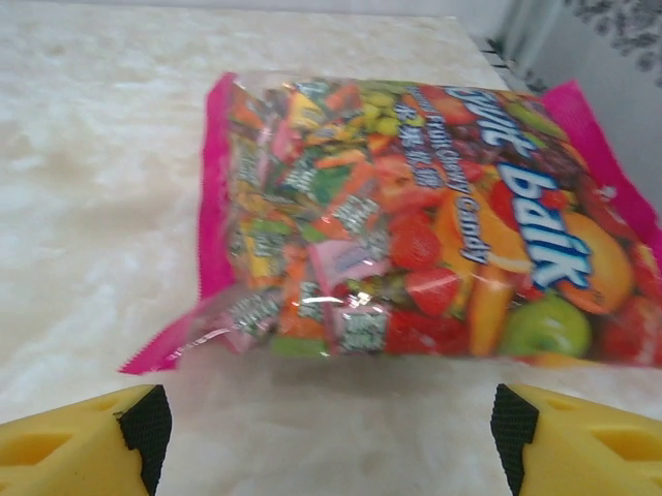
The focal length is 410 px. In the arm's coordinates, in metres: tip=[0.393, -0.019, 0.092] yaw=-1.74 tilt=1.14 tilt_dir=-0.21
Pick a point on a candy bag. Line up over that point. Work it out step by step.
Candy bag: pixel (414, 269)
Where the gripper would land: (313, 477)
Offset right in the picture ≈ 0.036 m
Offset up in the picture ≈ 0.067 m
Picture right, in the arm's axes = (cos(yaw), sin(yaw)) = (cos(-1.74), sin(-1.74)) = (-0.168, -0.986)
Picture up, in the arm's axes = (-sin(yaw), cos(yaw)) = (0.986, -0.168)
Move = offset right * picture right + offset up * picture up = 0.036 * (-0.168, -0.986) + 0.067 * (0.986, -0.168) = (0.060, -0.047) m
Goal = tip + move = (0.393, -0.019) + (0.060, -0.047) = (0.453, -0.066) m
Length of the move = sqrt(0.060^2 + (-0.047)^2) = 0.076 m
Lined up before moving (within 0.02 m)? 0.076 >= 0.02, so no
